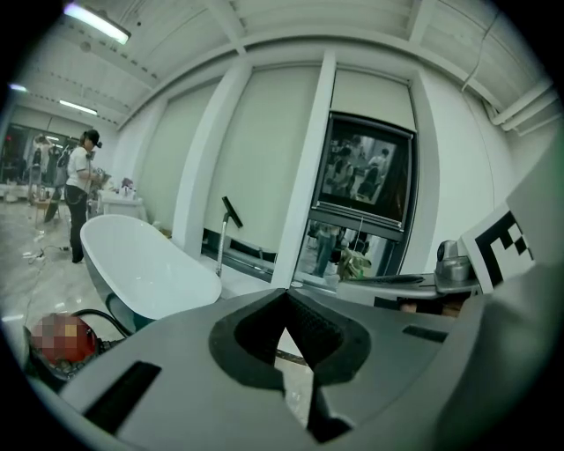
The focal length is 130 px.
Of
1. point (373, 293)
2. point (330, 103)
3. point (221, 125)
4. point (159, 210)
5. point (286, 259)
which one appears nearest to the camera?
point (373, 293)

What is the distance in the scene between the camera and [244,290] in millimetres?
906

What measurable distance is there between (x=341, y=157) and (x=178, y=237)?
153.5 centimetres

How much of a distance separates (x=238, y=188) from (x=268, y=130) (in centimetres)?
54.1

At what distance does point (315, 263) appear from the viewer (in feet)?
3.627

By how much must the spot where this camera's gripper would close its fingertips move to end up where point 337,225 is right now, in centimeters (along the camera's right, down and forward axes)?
(39.4, -3.9, 82.8)

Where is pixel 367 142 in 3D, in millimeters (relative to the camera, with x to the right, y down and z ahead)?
(670, -656, 867)

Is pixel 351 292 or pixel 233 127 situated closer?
pixel 351 292

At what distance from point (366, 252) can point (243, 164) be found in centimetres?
126.1

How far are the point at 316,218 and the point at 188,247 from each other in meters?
1.121

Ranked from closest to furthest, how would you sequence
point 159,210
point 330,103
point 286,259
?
point 286,259
point 330,103
point 159,210

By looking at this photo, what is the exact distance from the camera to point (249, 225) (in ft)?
3.340

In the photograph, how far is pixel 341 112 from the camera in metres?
0.832

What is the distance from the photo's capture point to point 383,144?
82.7 centimetres

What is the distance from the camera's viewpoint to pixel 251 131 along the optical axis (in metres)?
1.009

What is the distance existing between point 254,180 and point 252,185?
44mm

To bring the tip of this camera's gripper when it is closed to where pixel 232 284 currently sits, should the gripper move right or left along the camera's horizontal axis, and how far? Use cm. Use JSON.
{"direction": "left", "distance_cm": 39.5}

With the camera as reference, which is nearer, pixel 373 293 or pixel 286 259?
pixel 373 293

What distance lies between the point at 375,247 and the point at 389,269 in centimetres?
20.8

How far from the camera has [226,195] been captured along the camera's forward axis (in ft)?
3.525

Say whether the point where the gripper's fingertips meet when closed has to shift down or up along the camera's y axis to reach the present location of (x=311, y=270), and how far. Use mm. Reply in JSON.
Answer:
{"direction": "down", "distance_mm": 358}

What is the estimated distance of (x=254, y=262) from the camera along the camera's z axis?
1325 mm

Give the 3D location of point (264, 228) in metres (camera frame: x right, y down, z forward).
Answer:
(-0.137, 0.035, 0.984)

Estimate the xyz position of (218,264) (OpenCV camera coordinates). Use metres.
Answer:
(-0.451, 0.287, 0.863)

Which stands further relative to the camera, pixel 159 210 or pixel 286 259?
pixel 159 210

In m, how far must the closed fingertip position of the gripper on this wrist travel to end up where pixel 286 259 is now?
0.635

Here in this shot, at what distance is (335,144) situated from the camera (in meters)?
0.931
